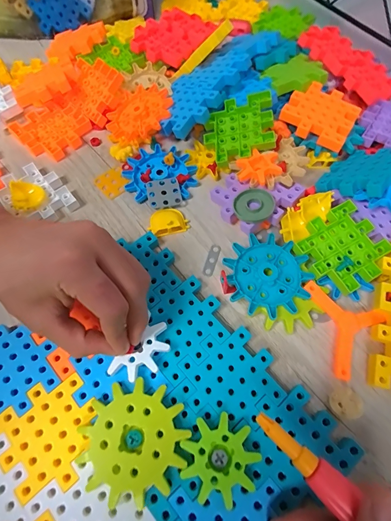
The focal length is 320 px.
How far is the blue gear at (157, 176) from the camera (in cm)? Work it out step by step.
Edge pixels: (122, 171), (196, 171)
Actual size ≈ 7.8 cm
Size in the image = 196 − 122 = 74 px
Distance from the camera = focal length × actual size / size in the image = 320 × 7.8 / 74 = 33.7 cm
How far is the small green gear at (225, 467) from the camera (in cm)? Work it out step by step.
Edge pixels: (226, 413), (226, 509)
Actual size ≈ 6.5 cm
Size in the image = 509 − 413 = 96 px
Distance from the camera = focal length × actual size / size in the image = 320 × 6.5 / 96 = 21.7 cm
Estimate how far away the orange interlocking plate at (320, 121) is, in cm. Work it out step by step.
Edge pixels: (290, 95), (352, 129)
Actual size ≈ 7.4 cm
Size in the image = √((352 − 290)² + (129 − 95)²) = 71 px
Distance from the camera = focal length × actual size / size in the image = 320 × 7.4 / 71 = 33.4 cm
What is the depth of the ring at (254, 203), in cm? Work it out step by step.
Edge pixels: (233, 205), (275, 205)
Actual size ≈ 4.0 cm
Size in the image = 275 − 233 = 42 px
Distance from the camera = focal length × actual size / size in the image = 320 × 4.0 / 42 = 30.5 cm
